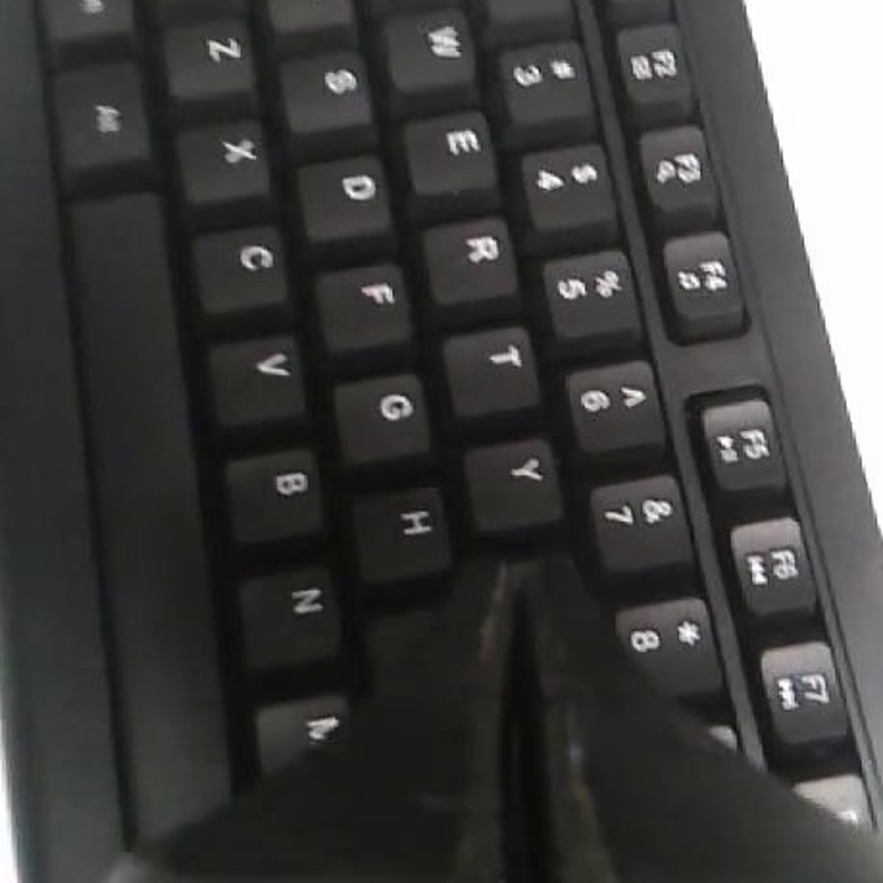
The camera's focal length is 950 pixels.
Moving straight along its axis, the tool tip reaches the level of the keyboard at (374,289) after 2 inches.
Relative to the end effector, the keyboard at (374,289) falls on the left.
